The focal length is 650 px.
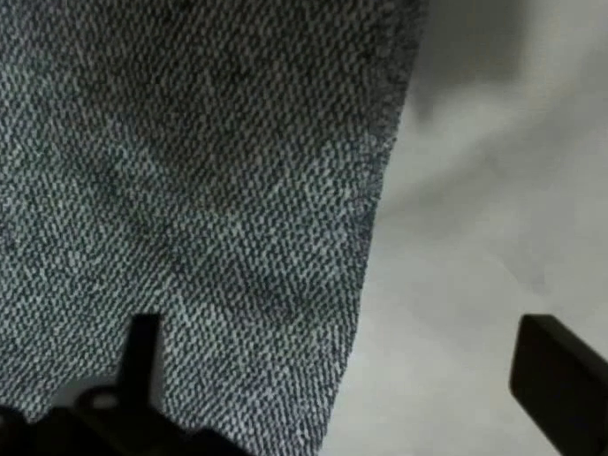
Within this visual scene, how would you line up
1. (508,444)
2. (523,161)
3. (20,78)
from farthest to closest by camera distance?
(508,444), (523,161), (20,78)

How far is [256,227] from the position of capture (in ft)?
0.87

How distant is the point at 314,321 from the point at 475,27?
0.430 feet

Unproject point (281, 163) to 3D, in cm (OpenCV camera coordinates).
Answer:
(-1.0, -2.5, 26.0)

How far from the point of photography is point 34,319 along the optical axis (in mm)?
275

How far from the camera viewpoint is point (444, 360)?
0.991ft

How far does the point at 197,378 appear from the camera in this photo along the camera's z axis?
0.28 metres

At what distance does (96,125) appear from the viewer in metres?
0.25

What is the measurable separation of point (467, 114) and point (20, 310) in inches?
8.10

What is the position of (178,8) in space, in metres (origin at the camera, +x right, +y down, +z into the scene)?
(-0.048, -0.083, 0.247)

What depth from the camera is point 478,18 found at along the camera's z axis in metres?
0.26

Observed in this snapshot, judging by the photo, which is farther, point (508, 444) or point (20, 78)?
point (508, 444)

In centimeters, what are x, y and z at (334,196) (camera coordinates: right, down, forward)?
(1.2, -1.2, 26.6)

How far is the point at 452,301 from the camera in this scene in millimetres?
294

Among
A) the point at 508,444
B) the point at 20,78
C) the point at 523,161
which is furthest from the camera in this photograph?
the point at 508,444

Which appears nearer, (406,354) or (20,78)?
(20,78)

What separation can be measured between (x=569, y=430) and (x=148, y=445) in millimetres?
92

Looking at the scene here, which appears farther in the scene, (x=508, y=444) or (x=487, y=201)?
(x=508, y=444)

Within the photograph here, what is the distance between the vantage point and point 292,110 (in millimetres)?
256

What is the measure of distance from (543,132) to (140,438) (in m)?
0.22

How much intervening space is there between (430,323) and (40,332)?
6.87 inches

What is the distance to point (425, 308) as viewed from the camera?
294 millimetres

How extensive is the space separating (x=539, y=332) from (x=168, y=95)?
16.4cm
